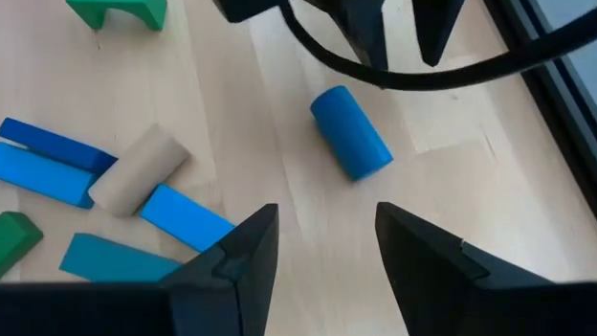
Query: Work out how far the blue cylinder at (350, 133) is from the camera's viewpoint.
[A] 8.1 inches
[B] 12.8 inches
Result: [A]
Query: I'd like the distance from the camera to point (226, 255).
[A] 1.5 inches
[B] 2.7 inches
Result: [B]
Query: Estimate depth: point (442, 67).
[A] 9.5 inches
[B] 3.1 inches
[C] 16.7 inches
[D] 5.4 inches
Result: [A]
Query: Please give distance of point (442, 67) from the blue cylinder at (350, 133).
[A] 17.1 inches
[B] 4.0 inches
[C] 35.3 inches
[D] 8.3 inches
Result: [B]
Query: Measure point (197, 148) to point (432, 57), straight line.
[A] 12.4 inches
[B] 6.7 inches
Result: [B]
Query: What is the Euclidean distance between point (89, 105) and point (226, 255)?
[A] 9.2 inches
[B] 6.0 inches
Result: [A]
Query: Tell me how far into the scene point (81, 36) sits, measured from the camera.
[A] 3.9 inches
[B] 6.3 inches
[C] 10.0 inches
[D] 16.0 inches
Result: [C]
